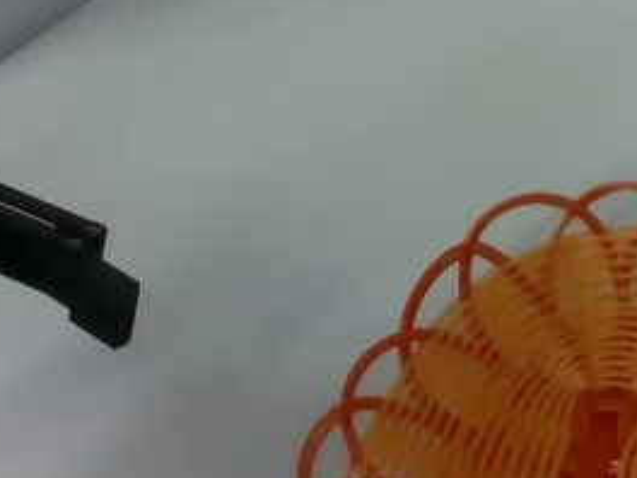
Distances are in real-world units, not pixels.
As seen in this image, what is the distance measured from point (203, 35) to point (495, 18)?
0.599 feet

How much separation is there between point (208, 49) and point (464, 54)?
0.546 ft

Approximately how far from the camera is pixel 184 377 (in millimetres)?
534

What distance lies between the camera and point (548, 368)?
0.432 m

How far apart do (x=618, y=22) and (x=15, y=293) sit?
279mm

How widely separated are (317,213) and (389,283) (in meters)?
0.065

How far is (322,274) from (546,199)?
0.091 meters

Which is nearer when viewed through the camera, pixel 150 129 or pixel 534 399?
pixel 534 399

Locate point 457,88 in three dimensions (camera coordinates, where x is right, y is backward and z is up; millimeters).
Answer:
(56, -585, 61)

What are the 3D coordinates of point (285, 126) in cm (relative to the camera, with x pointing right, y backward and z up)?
(-1.4, -62.9, 4.8)

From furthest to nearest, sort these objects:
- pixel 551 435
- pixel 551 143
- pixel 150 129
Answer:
pixel 150 129
pixel 551 143
pixel 551 435

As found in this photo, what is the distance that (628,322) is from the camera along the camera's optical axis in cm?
42.6

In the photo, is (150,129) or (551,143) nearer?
(551,143)

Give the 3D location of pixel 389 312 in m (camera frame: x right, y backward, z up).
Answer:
(0.024, -0.502, -0.025)

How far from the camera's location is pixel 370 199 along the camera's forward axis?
55.8 cm

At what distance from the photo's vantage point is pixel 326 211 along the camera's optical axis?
0.567 meters

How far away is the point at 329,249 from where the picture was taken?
54.7cm

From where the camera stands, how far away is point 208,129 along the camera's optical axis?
2.174ft

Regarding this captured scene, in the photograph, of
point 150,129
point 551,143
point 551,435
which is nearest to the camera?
point 551,435

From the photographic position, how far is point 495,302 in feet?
1.486

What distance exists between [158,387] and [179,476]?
0.050m

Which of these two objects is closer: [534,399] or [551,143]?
[534,399]

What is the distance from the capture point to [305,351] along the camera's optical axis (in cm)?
51.0
